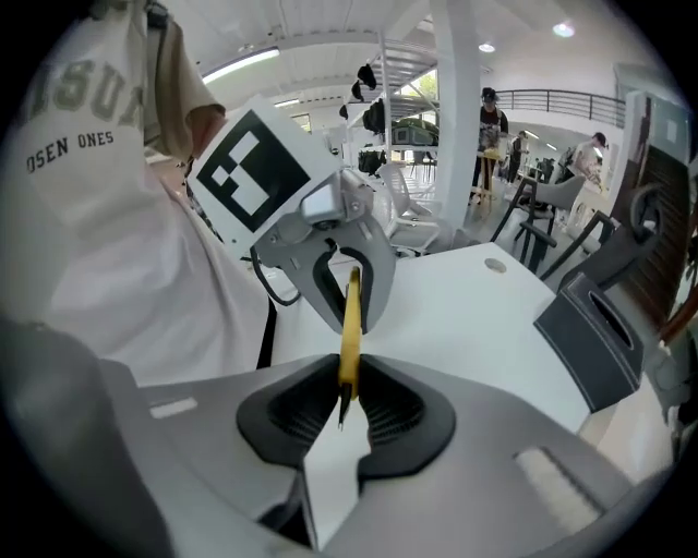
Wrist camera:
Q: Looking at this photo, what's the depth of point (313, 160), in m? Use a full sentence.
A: Point (313, 160) lies at roughly 0.076 m from the camera.
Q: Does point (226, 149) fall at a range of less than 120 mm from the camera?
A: Yes.
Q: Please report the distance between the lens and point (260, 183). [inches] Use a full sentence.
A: Looking through the camera, point (260, 183) is about 3.1 in away.
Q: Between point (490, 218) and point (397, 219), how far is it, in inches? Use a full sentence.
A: A straight line from point (397, 219) to point (490, 218) would be 63.6 in long.
